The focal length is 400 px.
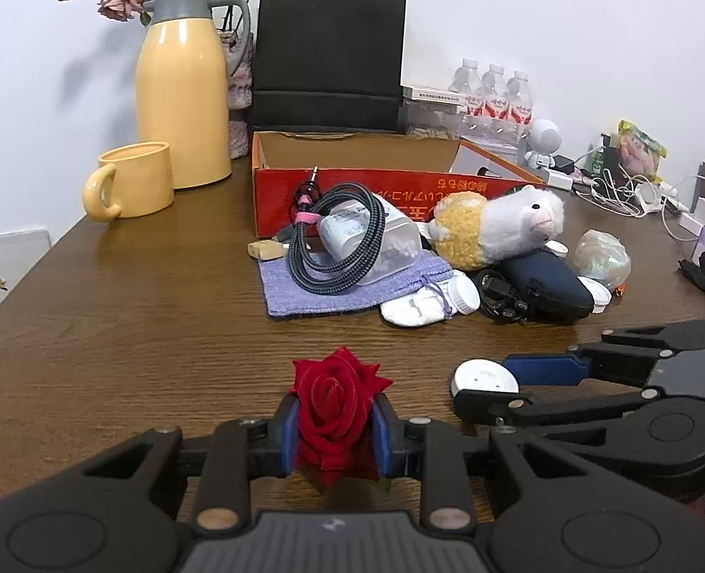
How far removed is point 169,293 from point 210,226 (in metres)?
0.13

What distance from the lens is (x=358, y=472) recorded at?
137 millimetres

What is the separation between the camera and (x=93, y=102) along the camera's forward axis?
0.65 metres

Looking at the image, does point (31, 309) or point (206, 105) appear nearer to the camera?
point (31, 309)

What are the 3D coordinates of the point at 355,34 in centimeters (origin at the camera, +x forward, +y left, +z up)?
(57.9, -1.0, 43.5)

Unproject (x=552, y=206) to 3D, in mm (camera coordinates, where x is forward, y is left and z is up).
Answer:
(287, -162, 66)

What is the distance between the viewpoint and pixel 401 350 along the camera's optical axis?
0.26m

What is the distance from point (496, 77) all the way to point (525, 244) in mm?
607

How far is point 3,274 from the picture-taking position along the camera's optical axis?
793 millimetres

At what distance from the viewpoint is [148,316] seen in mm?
266

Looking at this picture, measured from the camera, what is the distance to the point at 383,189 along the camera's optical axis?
38.3 cm

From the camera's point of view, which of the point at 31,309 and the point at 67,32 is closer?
the point at 31,309

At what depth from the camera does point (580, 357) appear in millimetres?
189

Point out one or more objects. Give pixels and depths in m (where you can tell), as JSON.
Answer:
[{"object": "brown wooden table", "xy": [112, 331], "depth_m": 0.247}, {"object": "open red cardboard box", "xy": [388, 182], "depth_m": 0.379}, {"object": "grey braided cable", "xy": [335, 246]}, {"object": "plush toy", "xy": [499, 227], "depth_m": 0.304}, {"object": "purple cloth", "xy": [308, 305], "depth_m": 0.278}, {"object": "dark blue pouch", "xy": [550, 285], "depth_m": 0.275}]

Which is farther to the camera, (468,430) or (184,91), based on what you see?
(184,91)

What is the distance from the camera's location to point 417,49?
0.70 metres

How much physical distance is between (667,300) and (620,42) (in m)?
0.78

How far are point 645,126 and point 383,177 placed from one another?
95.7cm
